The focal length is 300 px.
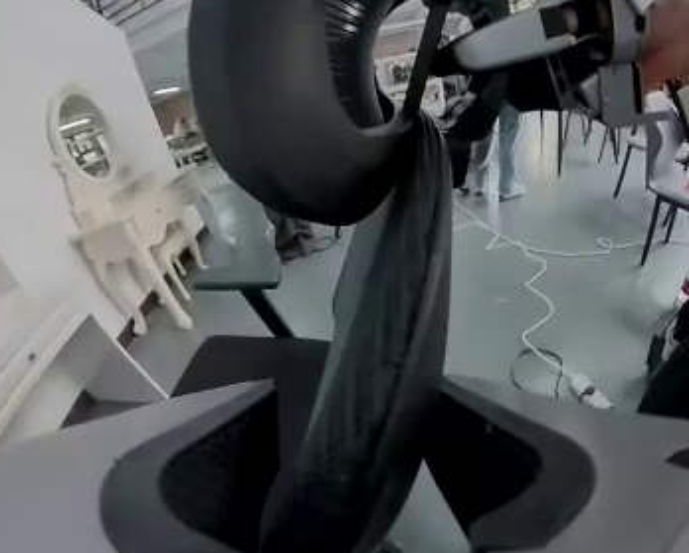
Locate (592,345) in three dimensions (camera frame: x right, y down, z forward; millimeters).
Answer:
(943, 297, 947)

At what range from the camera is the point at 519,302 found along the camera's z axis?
1.225 meters

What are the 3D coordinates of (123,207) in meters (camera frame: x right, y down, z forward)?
(-1.318, -0.374, 1.515)

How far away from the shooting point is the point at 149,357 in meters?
1.572

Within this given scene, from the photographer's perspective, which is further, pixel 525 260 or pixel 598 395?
pixel 525 260

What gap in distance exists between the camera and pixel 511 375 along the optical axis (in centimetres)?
99.4

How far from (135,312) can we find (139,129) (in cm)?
144.3

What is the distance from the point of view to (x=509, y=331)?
113.0cm

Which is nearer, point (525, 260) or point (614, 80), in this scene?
point (614, 80)

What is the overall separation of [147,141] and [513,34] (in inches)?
107.28

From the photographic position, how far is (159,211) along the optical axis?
159.8cm

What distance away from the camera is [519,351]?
1052mm

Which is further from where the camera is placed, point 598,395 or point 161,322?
point 161,322

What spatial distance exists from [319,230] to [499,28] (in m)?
2.150

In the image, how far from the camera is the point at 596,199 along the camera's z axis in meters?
1.617

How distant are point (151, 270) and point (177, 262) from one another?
29.15 inches

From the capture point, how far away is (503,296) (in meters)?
1.280

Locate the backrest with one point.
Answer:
[359,24]
